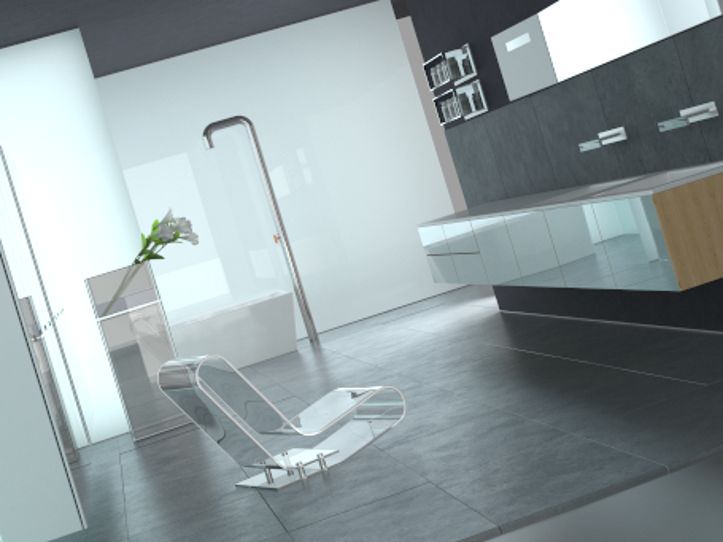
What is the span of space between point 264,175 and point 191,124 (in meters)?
1.29

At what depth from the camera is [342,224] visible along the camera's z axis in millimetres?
17520

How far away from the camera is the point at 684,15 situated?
26.1 ft

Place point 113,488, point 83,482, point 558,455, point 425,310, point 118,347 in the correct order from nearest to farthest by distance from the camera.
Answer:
point 558,455 → point 83,482 → point 113,488 → point 118,347 → point 425,310

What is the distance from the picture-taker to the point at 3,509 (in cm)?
676

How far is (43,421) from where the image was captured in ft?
22.3

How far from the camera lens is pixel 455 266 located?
12.0 meters

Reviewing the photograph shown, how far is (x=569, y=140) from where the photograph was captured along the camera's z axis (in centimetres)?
1046

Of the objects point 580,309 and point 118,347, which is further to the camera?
point 118,347

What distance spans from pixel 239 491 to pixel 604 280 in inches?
100

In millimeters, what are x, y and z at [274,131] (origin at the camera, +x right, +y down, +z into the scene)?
(-1081, -1732, 17364)

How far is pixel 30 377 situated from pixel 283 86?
36.0ft

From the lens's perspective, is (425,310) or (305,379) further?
(425,310)

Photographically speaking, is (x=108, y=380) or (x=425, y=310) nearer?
(x=108, y=380)

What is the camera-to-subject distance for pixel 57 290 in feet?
41.4

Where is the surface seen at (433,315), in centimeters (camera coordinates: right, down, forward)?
(78, 48, 1550)

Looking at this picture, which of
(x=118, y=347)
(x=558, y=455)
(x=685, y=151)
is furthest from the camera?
(x=118, y=347)

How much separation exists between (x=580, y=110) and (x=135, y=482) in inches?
164

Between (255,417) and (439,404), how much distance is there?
57.5 inches

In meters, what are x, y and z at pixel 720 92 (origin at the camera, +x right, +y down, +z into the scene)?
(2.02, -1.00, 7.86)

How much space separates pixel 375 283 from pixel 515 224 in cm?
776

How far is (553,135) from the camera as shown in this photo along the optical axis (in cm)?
1076

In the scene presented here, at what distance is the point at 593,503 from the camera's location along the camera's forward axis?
5.98 metres
